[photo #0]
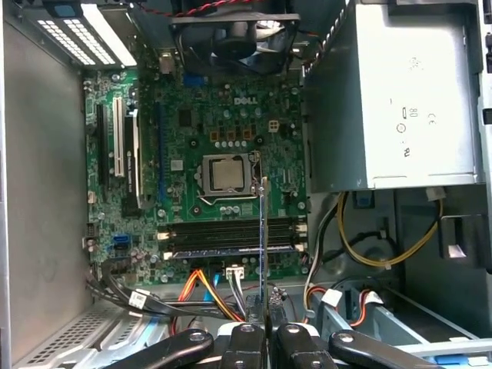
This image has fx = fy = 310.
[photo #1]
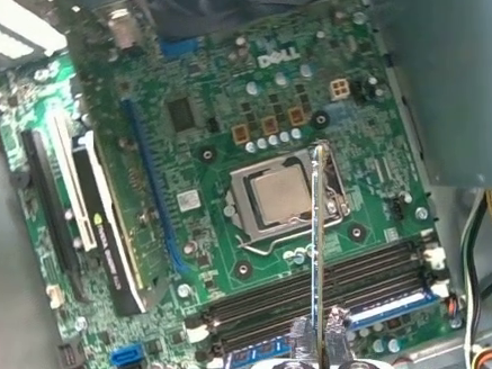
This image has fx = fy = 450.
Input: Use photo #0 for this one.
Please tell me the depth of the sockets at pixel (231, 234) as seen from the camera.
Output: 33.5 cm from the camera.
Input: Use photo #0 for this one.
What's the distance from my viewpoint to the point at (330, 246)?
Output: 35.6 cm, roughly.
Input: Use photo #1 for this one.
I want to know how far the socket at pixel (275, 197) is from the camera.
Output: The camera is 27.5 cm from the socket at pixel (275, 197).
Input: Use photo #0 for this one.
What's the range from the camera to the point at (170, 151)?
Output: Looks like 34.2 cm.
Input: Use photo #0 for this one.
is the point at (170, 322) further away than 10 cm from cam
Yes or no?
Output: Yes
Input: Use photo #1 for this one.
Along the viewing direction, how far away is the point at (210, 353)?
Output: Its depth is about 26.7 cm.
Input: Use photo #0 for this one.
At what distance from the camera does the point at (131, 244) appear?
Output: 33.4 cm from the camera.
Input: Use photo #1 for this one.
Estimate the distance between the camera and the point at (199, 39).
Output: The point at (199, 39) sits about 28.0 cm away.
